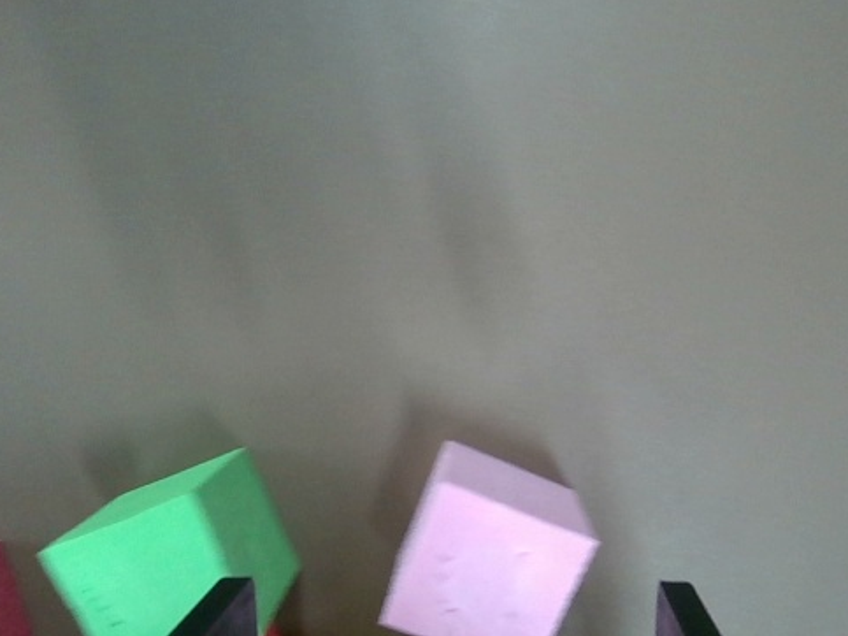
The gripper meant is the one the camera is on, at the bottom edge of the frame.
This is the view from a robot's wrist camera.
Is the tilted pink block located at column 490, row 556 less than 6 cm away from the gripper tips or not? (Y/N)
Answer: N.
